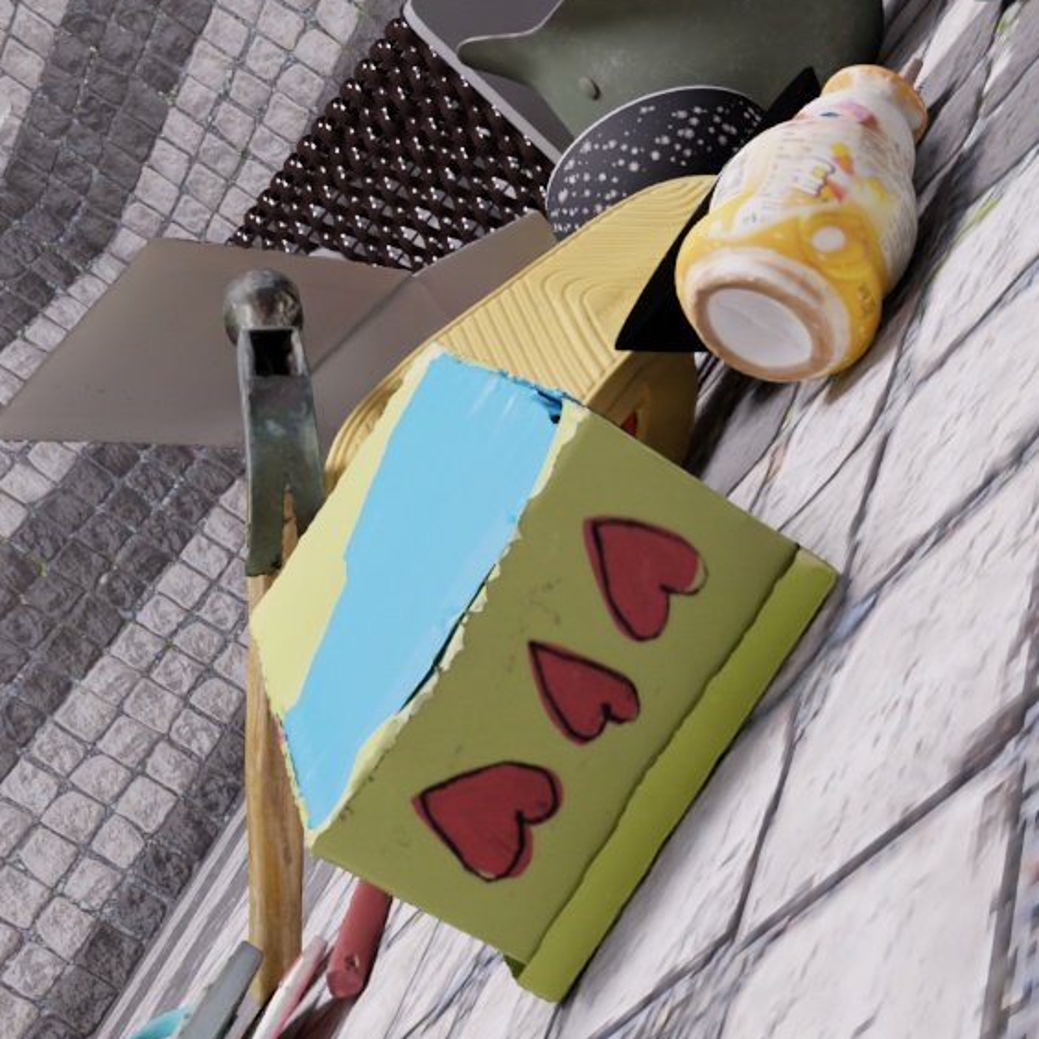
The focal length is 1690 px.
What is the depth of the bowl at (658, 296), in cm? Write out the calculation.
Opposite edges: (815, 71), (654, 353)
True size ≈ 11.8 cm
Size in the image = √((815 - 654)² + (353 - 71)²) = 325 px
Distance from the camera = focal length × true size / size in the image = 1690 × 11.8 / 325 = 61.4 cm
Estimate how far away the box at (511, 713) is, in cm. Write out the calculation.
Opposite edges: (640, 442), (356, 876)
True size ≈ 14.4 cm
Size in the image = √((640 - 356)² + (876 - 442)²) = 519 px
Distance from the camera = focal length × true size / size in the image = 1690 × 14.4 / 519 = 46.9 cm
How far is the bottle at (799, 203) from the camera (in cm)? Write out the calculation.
Opposite edges: (881, 66), (741, 372)
True size ≈ 10.3 cm
Size in the image = √((881 - 741)² + (372 - 66)²) = 337 px
Distance from the camera = focal length × true size / size in the image = 1690 × 10.3 / 337 = 51.7 cm
